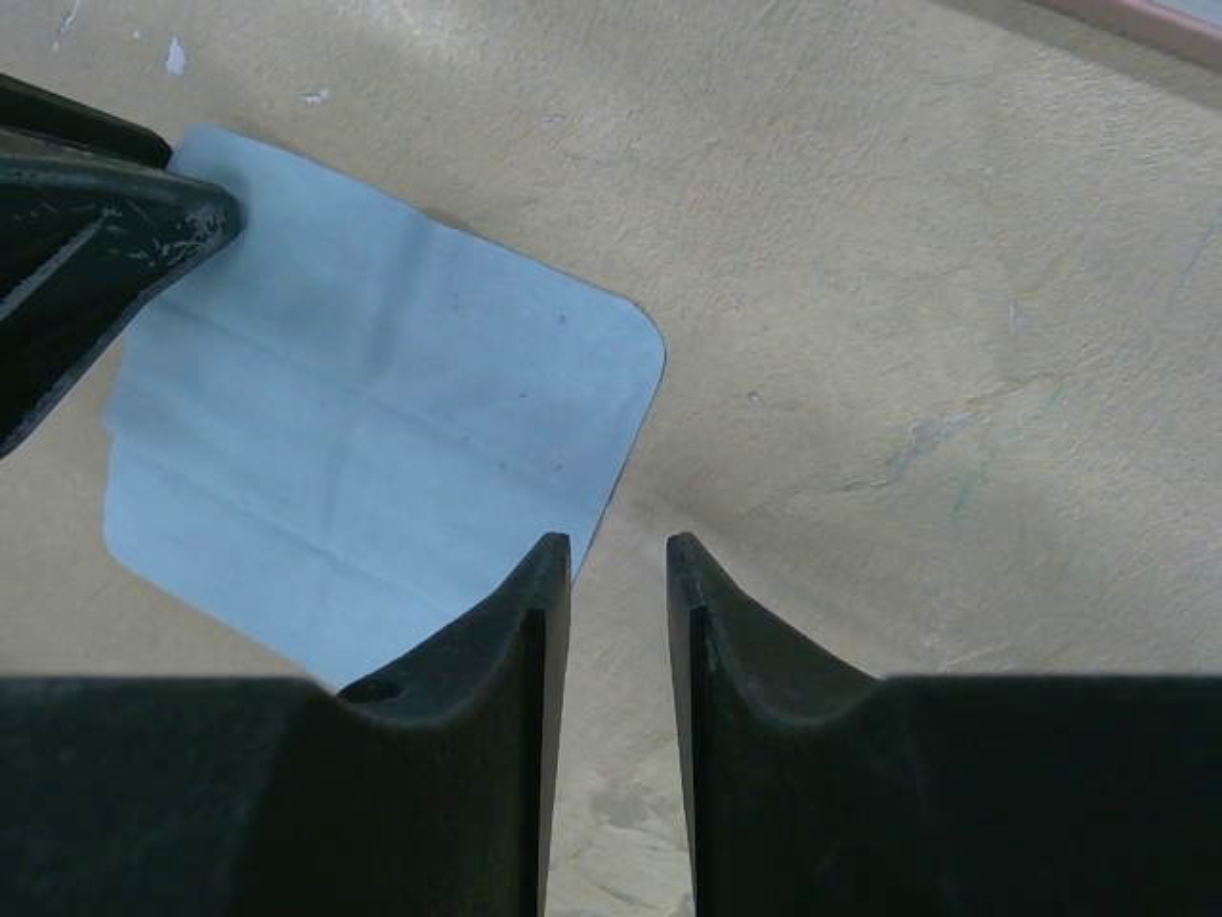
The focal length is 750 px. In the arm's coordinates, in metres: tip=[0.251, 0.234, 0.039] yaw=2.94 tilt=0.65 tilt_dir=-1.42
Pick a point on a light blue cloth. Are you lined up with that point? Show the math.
Light blue cloth: pixel (358, 409)
Where the gripper would land if lowered straight down: (650, 502)
Offset right in the picture ≈ -0.074 m
Offset up in the picture ≈ 0.019 m
Picture right, in the arm's axes = (cos(yaw), sin(yaw)) = (cos(2.94), sin(2.94)) = (-0.980, 0.200)
Picture up, in the arm's axes = (-sin(yaw), cos(yaw)) = (-0.200, -0.980)
Move = offset right × picture right + offset up × picture up = -0.074 × (-0.980, 0.200) + 0.019 × (-0.200, -0.980) = (0.069, -0.033) m
Goal = tip + move = (0.251, 0.234) + (0.069, -0.033) = (0.320, 0.201) m
Length of the move = √(0.069² + (-0.033)²) = 0.076 m
Lined up (within 0.02 m)? 0.076 ≥ 0.02, so no
